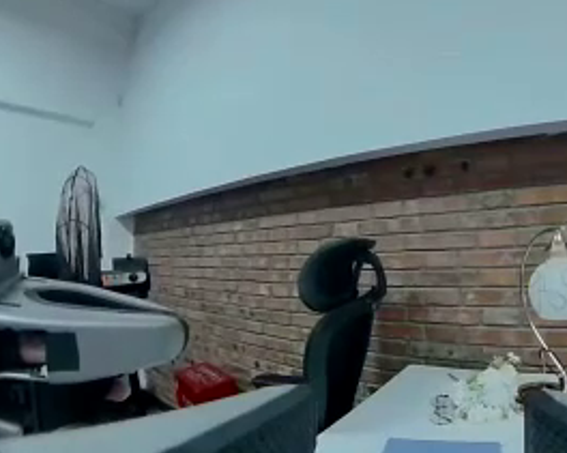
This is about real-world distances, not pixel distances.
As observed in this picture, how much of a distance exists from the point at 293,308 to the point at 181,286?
3.180 ft

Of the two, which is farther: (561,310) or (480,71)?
(480,71)

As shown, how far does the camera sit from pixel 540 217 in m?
0.684

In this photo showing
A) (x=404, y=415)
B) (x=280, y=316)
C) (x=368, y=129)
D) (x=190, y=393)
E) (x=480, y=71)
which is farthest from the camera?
(x=190, y=393)

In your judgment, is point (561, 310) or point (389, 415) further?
point (389, 415)

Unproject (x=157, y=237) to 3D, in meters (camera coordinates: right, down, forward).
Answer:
(-0.857, 0.069, 2.341)

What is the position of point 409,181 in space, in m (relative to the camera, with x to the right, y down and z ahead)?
(0.397, -0.151, 0.995)

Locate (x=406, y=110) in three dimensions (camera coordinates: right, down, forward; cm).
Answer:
(33.6, -34.3, 86.3)

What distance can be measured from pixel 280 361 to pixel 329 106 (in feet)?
3.498

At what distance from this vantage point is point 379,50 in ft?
3.096

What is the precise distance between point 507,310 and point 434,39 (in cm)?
83.6

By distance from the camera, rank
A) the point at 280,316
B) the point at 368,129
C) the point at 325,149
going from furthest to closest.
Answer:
the point at 280,316 → the point at 325,149 → the point at 368,129

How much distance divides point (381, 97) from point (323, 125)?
23.2cm

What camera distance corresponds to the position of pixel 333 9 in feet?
3.590

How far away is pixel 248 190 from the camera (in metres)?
1.606

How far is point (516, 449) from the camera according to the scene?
394mm

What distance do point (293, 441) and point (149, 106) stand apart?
8.106 ft

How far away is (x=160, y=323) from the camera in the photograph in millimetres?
183

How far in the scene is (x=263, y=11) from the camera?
55.09 inches

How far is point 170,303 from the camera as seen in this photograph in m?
2.186

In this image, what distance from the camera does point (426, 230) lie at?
94.3cm

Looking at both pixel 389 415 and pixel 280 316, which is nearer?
pixel 389 415

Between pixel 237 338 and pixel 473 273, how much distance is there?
1.205 m
